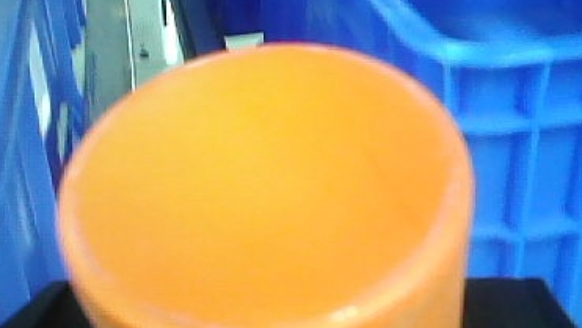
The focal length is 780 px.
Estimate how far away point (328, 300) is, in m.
0.073
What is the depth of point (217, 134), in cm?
9.0
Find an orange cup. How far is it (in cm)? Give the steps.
Location: (264, 192)
Edge pixels: (71, 281), (463, 281)
Size in the image = 463 − 71 = 392 px
Actual size ≈ 4.1 cm
Distance = focal length × actual size / size in the image = 780 × 4.1 / 392 = 8.2 cm
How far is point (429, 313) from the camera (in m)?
0.077
